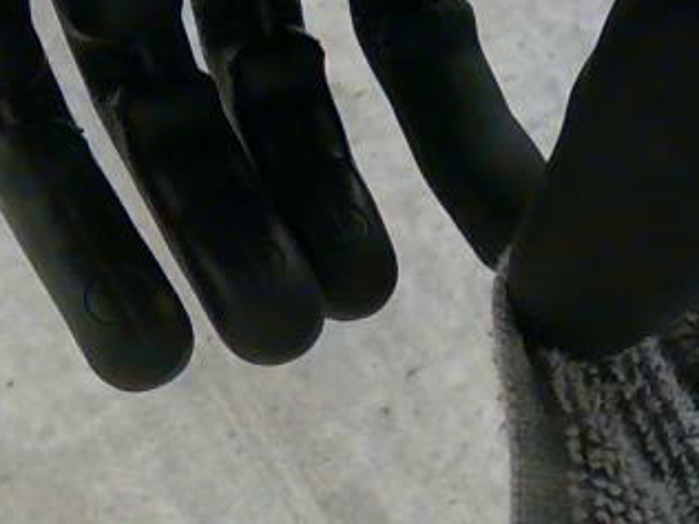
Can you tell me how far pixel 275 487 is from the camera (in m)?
0.66

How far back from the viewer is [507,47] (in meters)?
0.82

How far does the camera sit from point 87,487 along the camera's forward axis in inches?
24.15

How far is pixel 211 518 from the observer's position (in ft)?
2.10

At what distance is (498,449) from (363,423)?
127mm

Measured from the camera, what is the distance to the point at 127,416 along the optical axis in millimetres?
634

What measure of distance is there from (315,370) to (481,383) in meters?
0.15

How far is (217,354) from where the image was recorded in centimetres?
66.7

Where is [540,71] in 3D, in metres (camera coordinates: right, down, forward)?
(0.177, -0.174, 0.826)

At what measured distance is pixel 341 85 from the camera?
750 mm

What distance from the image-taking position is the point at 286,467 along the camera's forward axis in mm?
668

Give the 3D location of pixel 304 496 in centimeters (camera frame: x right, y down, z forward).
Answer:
(-3.6, 18.5, 66.8)

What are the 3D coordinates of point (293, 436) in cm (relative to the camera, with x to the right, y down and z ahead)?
(-4.4, 13.8, 67.5)

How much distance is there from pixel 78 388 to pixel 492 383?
0.34 meters

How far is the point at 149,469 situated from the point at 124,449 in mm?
23

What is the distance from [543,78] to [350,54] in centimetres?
19.0

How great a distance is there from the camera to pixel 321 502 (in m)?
0.67

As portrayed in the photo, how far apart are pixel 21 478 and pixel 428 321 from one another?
0.34 metres

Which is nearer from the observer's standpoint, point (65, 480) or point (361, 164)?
point (65, 480)
